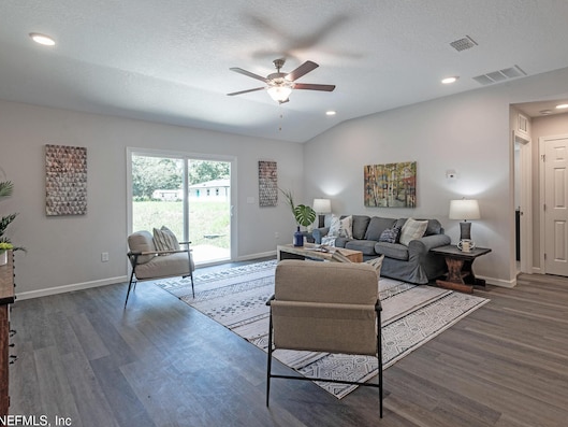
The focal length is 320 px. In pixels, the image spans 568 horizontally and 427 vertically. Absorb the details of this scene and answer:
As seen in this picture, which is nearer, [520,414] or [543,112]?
[520,414]

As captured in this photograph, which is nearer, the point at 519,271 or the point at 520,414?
the point at 520,414

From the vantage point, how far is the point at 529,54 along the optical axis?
3.24 metres

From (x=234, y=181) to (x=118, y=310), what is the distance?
317 cm

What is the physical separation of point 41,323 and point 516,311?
5.03 meters

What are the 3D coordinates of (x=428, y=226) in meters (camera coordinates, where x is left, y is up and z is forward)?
(-2.27, -0.20, 4.86)

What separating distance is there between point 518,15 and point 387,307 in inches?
118

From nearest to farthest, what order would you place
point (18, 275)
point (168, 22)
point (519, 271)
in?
point (168, 22) < point (18, 275) < point (519, 271)

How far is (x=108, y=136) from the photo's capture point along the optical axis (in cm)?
479

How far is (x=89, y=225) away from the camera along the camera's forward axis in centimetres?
466

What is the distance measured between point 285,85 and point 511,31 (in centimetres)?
212

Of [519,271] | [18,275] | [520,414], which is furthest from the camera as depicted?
[519,271]

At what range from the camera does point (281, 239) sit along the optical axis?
6.99 meters

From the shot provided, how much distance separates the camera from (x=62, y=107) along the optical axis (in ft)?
14.3

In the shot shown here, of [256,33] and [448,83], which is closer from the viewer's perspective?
[256,33]

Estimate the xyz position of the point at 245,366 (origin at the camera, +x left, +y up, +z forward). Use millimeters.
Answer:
(291, -1171, 2473)

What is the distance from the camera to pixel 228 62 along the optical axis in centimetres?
351

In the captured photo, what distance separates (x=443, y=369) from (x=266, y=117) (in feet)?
15.4

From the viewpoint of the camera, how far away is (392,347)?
2.65 metres

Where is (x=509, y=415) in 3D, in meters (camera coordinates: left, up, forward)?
(-1.33, -1.18, 1.82)

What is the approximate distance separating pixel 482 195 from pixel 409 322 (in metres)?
2.47

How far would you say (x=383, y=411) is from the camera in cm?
189

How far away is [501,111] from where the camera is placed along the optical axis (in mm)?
4211
